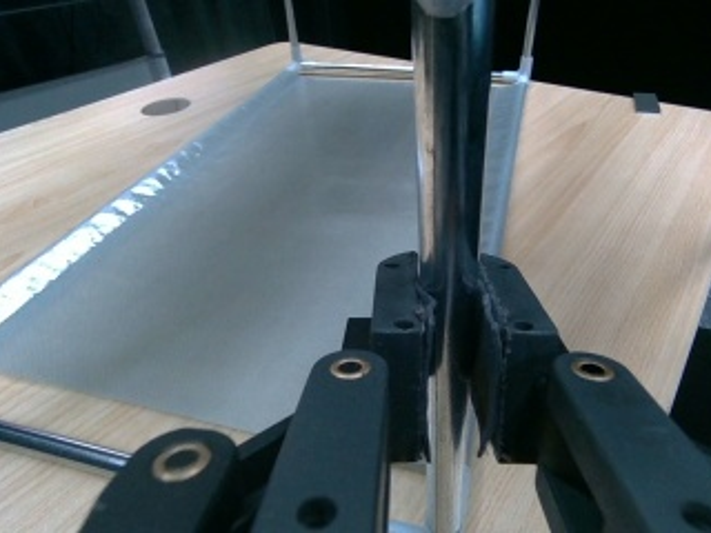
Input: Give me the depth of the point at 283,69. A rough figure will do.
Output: ~60 centimetres
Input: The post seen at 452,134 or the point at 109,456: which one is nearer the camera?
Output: the post seen at 452,134
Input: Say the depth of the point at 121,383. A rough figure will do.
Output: ~23 centimetres
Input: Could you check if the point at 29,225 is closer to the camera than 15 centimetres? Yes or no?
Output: no
